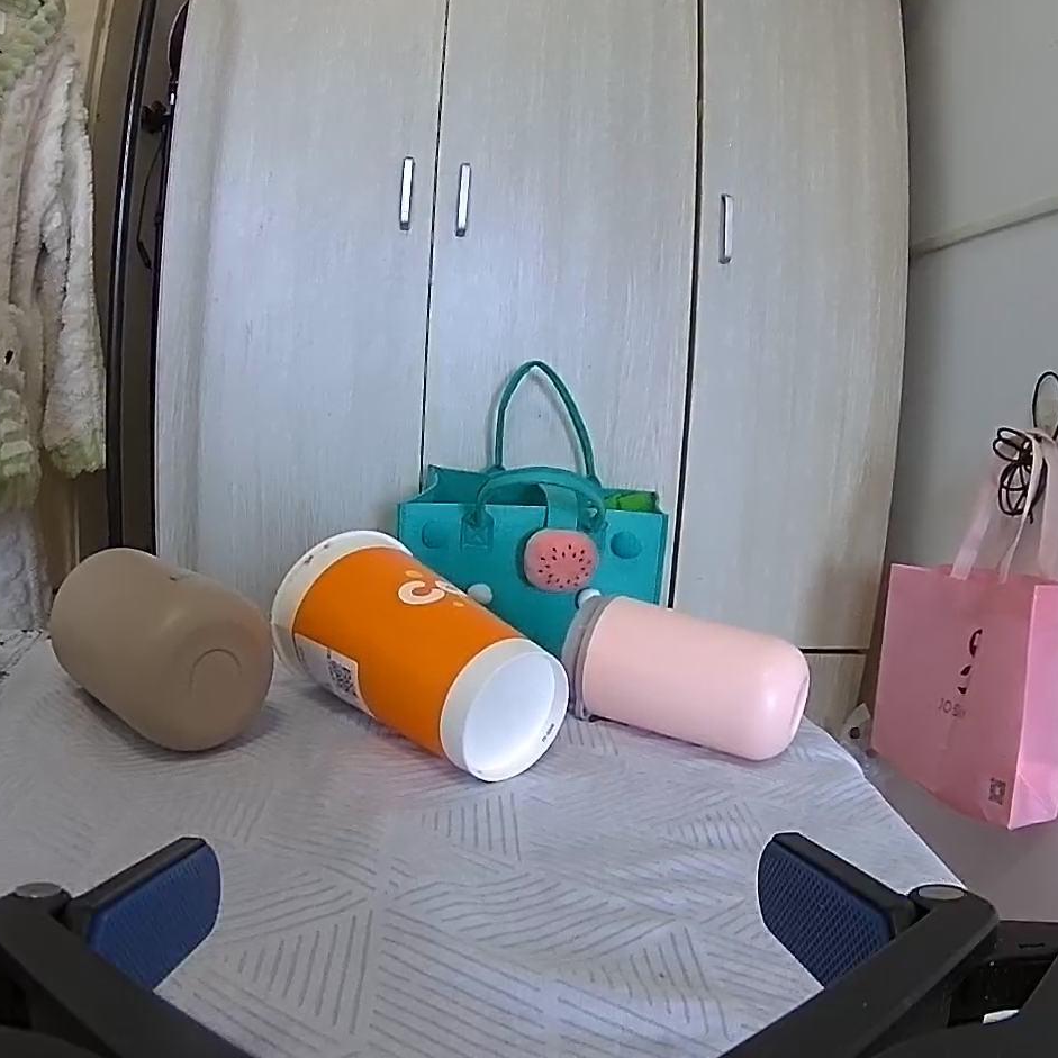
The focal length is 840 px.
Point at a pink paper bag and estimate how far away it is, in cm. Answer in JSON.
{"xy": [971, 685], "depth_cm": 85.0}
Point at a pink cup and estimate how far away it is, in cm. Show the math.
Position in the image: (715, 685)
Opposite edges: (566, 646), (804, 709)
Size in pixels = sqrt((804 - 566)^2 + (709 - 646)^2) = 246 px
Real size ≈ 11.9 cm
Distance = focal length * real size / size in pixels = 840 * 11.9 / 246 = 40.6 cm
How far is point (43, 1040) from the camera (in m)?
0.057
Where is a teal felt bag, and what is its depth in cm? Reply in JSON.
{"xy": [534, 537], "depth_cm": 88.3}
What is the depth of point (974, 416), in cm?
96.8
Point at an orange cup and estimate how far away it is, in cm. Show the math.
Position in the image: (365, 618)
Opposite edges: (380, 721), (461, 591)
Size in pixels = sqrt((461 - 380)^2 + (721 - 591)^2) = 153 px
Real size ≈ 6.7 cm
Distance = focal length * real size / size in pixels = 840 * 6.7 / 153 = 36.8 cm
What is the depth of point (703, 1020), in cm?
21.2
